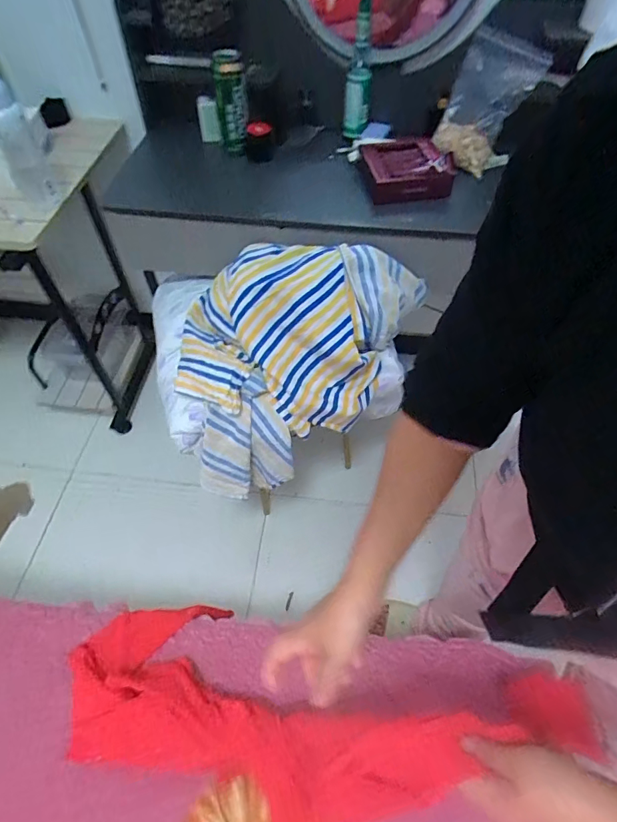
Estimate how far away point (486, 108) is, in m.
0.871
